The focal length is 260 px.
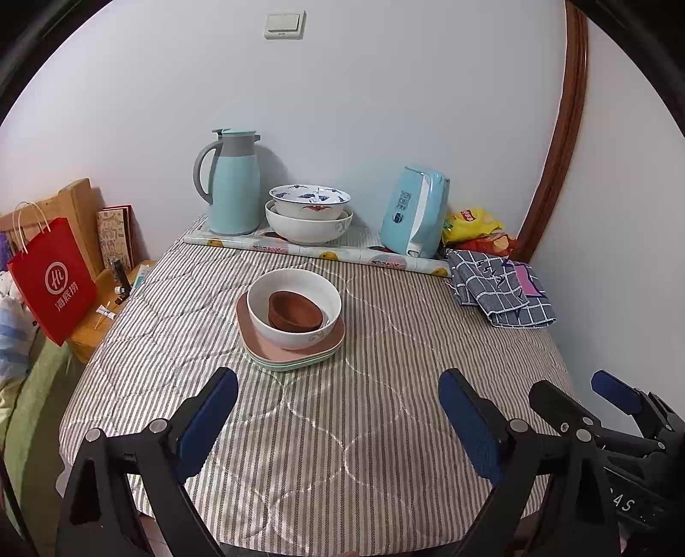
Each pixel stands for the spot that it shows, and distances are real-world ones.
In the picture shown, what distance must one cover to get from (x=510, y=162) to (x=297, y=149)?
0.59m

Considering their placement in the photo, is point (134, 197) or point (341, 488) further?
point (134, 197)

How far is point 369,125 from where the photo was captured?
52.9 centimetres

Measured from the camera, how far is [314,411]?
0.29m

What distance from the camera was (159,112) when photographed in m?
0.45

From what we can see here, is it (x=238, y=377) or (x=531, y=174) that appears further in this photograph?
(x=531, y=174)

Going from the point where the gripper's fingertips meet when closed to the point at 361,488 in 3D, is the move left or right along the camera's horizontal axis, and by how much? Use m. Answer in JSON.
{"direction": "right", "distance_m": 0.025}

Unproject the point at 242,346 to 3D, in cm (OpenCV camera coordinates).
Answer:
(-13.4, 6.9, 35.0)

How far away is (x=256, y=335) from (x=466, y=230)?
542 mm

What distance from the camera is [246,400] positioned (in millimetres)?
288

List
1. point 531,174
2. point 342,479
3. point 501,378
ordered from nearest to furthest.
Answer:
point 342,479 < point 501,378 < point 531,174

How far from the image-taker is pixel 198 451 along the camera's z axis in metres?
0.07

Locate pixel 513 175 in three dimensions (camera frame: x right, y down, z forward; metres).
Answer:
(0.513, -0.358, 0.582)

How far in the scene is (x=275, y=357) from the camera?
329 millimetres

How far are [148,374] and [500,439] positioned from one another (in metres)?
0.38

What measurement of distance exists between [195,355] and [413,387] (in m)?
0.31

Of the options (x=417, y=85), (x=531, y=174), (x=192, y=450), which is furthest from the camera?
(x=531, y=174)

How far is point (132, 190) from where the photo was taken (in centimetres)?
57.6

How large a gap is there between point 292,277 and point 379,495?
0.30m

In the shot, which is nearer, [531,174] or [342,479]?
[342,479]

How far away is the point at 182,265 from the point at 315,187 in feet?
1.19

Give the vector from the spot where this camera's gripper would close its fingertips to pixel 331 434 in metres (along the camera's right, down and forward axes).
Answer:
(-0.008, 0.123, 0.146)

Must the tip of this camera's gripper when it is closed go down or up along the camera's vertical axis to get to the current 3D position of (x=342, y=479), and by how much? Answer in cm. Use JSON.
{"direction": "down", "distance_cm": 16.2}

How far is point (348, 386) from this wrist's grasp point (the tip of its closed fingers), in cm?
21.4

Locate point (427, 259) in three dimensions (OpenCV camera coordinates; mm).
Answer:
(193, -82, 545)

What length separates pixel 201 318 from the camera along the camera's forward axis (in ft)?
1.22

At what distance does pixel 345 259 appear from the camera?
530 millimetres
